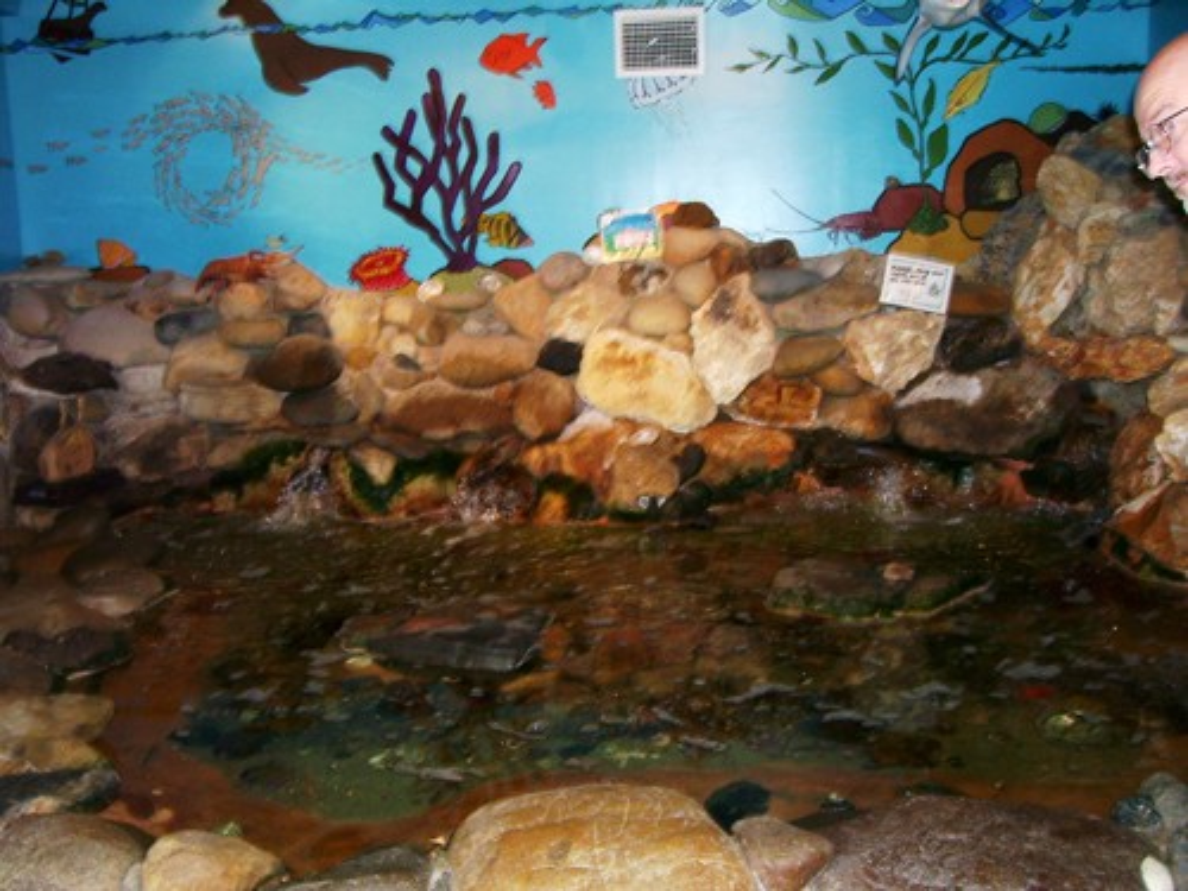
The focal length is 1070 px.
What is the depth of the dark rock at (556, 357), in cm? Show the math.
Edges: (539, 351), (580, 362)
True span ≈ 27.3 cm
Span in the image = √((580 − 539)² + (362 − 351)²) = 42 px
Depth = focal length × true span ÷ span in the image = 1070 × 27.3 ÷ 42 = 695.5 cm
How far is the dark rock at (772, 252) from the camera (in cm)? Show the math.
Edges: (747, 258), (797, 249)
True span ≈ 31.7 cm
Span in the image = √((797 − 747)² + (258 − 249)²) = 51 px
Depth = focal length × true span ÷ span in the image = 1070 × 31.7 ÷ 51 = 665.1 cm
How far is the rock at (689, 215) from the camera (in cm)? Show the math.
Edges: (666, 217), (718, 217)
True span ≈ 32.8 cm
Span in the image = 718 − 666 = 52 px
Depth = focal length × true span ÷ span in the image = 1070 × 32.8 ÷ 52 = 674.9 cm
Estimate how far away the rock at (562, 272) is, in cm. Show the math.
Edges: (543, 287), (580, 255)
True span ≈ 31.3 cm
Span in the image = √((580 − 543)² + (287 − 255)²) = 49 px
Depth = focal length × true span ÷ span in the image = 1070 × 31.3 ÷ 49 = 683.5 cm
